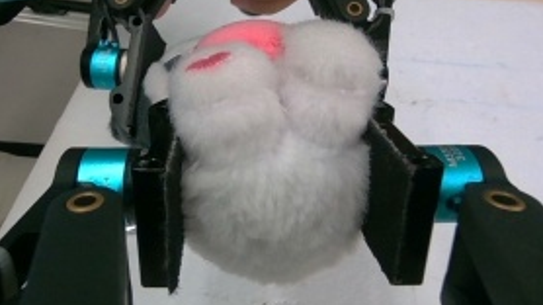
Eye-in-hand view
### What's the range from the camera to the white plush toy? Answer in cm. A rough figure will do.
Somewhere near 10 cm.

### Estimate the actual length of the white plush toy. Answer in cm. A rough figure will do.
Looks like 6 cm.

### How much jaw opening does the white plush toy require? Answer in cm. A rough figure will do.
Roughly 4 cm.

